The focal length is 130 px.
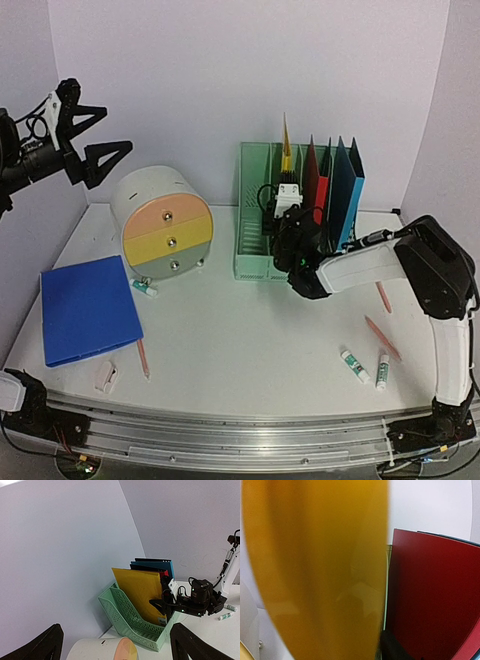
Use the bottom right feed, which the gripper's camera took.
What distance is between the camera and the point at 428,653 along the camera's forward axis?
8.9cm

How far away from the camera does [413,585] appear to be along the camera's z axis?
5.40 inches

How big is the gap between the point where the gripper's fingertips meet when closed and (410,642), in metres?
0.079

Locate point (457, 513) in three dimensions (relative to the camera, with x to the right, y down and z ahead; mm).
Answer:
(379, -216, 352)

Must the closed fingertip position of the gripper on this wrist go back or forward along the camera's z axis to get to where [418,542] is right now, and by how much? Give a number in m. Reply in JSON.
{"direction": "forward", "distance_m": 0.036}

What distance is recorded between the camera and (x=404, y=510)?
0.351 m

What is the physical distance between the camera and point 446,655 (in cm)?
6.6

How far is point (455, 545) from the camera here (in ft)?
0.235

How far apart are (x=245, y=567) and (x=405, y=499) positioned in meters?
0.636

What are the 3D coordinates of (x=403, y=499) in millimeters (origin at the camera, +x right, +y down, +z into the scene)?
(141, -216, 339)

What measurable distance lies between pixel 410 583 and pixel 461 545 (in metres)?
0.089

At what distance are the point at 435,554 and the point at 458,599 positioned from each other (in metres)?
0.044

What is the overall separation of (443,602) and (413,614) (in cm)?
5.4

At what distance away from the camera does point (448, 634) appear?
7.1cm

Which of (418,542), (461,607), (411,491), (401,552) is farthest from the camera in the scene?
(411,491)

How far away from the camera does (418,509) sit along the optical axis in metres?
0.350

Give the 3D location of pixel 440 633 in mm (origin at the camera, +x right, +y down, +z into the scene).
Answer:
(67, 50, 80)

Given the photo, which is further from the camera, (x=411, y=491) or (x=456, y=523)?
(x=456, y=523)

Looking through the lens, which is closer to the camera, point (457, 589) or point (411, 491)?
point (457, 589)

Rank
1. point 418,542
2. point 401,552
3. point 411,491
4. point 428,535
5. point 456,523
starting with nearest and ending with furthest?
point 428,535 < point 418,542 < point 401,552 < point 411,491 < point 456,523

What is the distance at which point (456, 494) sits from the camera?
325mm

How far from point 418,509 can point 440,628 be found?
0.383 meters

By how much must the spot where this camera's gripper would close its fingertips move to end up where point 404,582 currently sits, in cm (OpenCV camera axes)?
(6.4, -3.6, 7.2)

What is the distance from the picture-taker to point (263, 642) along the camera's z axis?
0.281 m

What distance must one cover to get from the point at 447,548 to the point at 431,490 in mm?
392

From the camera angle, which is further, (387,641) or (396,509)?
(396,509)

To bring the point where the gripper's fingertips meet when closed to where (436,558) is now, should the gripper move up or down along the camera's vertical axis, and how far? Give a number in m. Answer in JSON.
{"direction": "up", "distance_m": 0.062}
